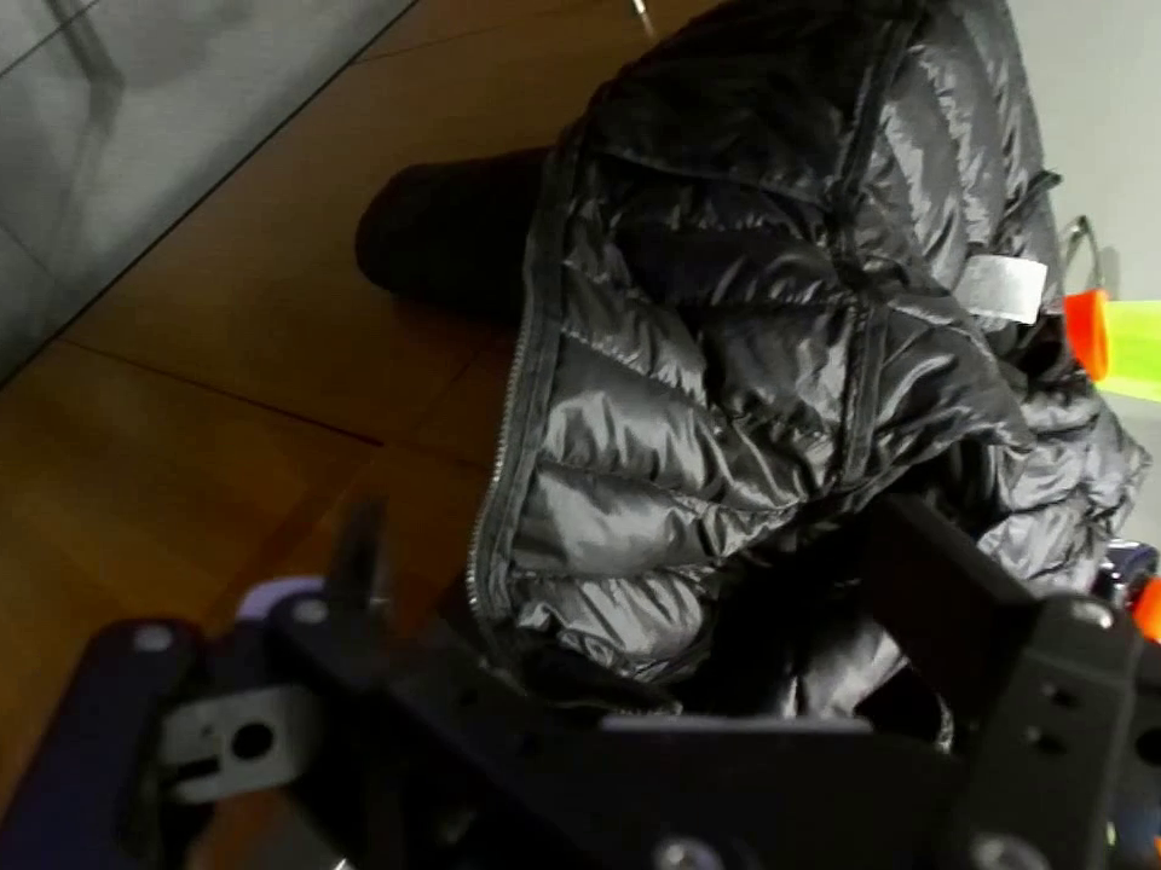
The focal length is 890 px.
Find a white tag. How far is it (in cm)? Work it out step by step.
Location: (1001, 288)
Edge pixels: (958, 283), (1043, 293)
Size in pixels = sqrt((1043 - 958)^2 + (293 - 283)^2) = 86 px
Actual size ≈ 4.6 cm
Distance = focal length * actual size / size in pixels = 890 * 4.6 / 86 = 47.6 cm
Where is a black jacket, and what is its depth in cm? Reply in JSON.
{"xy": [662, 422], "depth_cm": 33.5}
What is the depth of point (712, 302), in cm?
35.9
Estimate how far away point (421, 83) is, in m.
0.949
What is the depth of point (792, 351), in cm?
34.0
